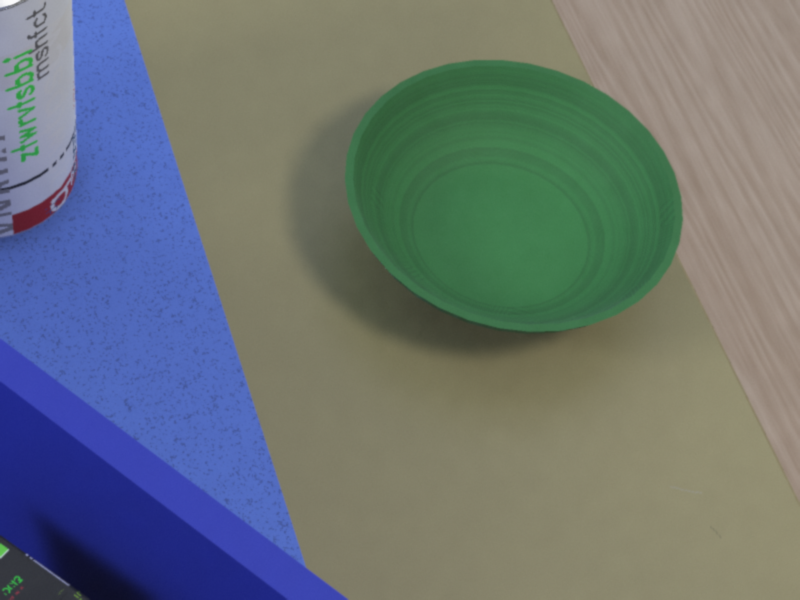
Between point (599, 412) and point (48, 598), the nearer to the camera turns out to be point (48, 598).
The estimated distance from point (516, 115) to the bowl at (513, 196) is 1.3 in.
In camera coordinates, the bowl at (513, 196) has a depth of 24.7 in.
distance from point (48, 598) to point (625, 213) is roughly 11.0 in
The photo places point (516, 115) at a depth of 25.0 in.
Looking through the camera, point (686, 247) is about 56.1 in away.
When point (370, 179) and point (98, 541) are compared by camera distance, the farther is point (370, 179).
